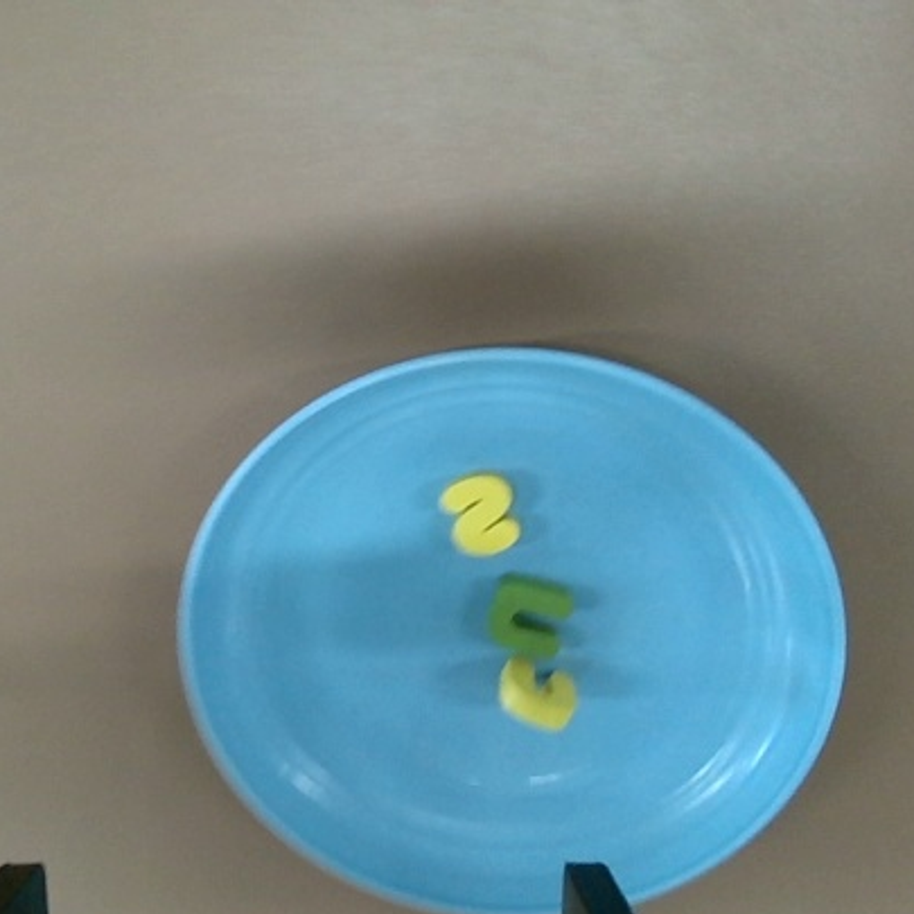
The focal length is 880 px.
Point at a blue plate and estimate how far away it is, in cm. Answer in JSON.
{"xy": [344, 660], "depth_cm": 28.5}
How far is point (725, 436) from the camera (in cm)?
22.8
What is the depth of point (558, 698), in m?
0.272
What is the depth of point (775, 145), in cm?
21.9
